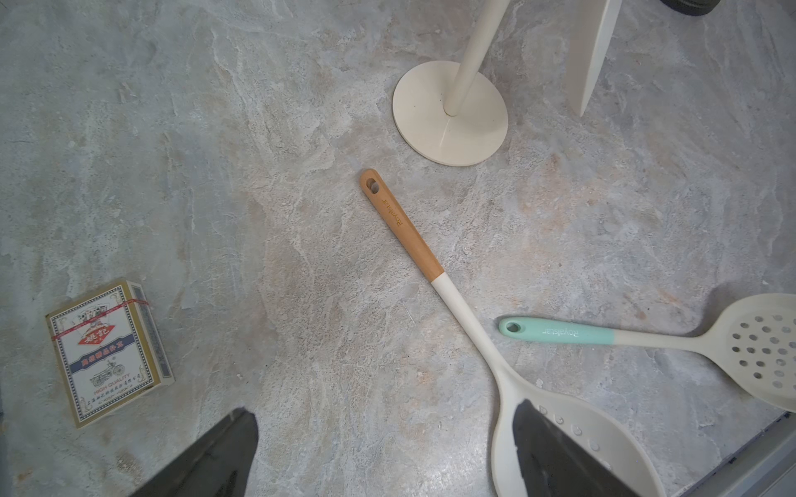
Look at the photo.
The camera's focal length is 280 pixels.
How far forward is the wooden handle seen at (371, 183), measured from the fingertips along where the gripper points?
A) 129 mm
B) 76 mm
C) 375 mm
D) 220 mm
D
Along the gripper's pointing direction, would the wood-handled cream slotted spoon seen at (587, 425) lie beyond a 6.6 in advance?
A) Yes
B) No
B
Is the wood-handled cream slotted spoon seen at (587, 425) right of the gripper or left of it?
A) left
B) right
B
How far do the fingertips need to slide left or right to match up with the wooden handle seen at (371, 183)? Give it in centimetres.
Left by 1.6 cm
